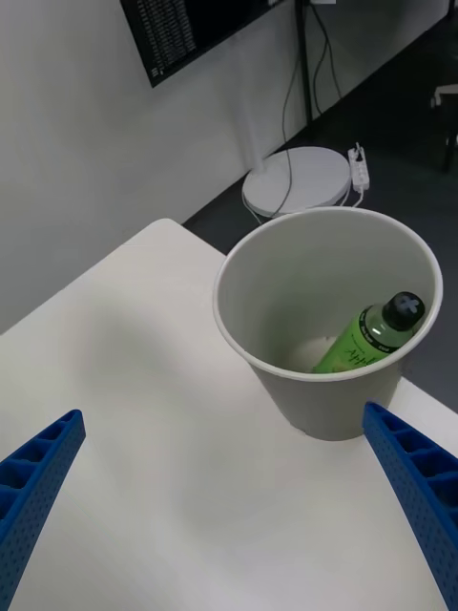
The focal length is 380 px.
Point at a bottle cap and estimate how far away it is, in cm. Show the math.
Pixel: (403, 310)
Opposite edges: (389, 325), (417, 296)
Span in pixels = √((417 − 389)² + (325 − 296)²) = 40 px
True span ≈ 3.4 cm
Distance = focal length × true span / span in pixels = 380 × 3.4 / 40 = 32.3 cm
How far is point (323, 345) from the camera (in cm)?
56.7
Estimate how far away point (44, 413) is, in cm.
62.6
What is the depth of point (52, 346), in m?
0.721
